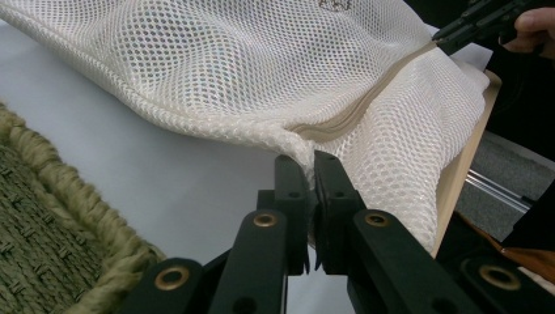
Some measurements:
what depth is the point at column 162, row 236 at
[centimeters] Round it. Answer in a sentence. Answer: I'd say 19 cm.
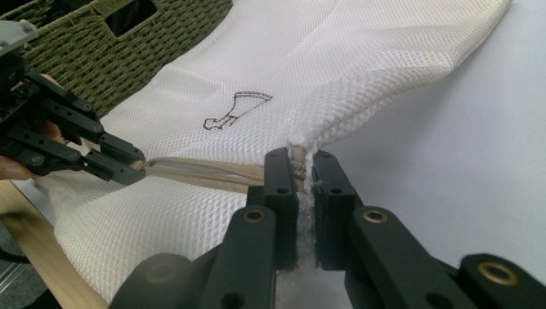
what depth is the point at column 18, row 102 at
[centimeters] Round it. Answer in a sentence. Answer: I'd say 20 cm.
